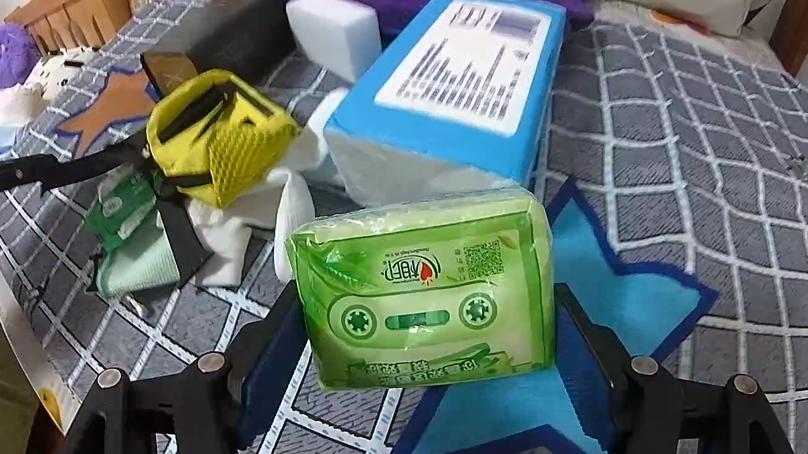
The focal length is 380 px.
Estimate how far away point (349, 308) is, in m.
0.10
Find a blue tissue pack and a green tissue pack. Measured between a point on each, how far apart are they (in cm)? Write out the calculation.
Blue tissue pack: pixel (449, 112), depth ≈ 15.8 cm
Green tissue pack: pixel (432, 290), depth ≈ 9.5 cm
Gap across the image ≈ 5.9 cm
Depth gap = 15.8 - 9.5 = 6.3 cm
Total distance = √(gap across the image² + depth gap²) = √(5.9² + 6.3²) = 8.6 cm
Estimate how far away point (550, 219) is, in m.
0.19
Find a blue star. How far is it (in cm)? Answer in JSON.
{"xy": [652, 304], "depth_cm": 14.6}
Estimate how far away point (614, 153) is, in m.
0.21
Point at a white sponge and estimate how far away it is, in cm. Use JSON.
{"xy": [336, 31], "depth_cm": 23.4}
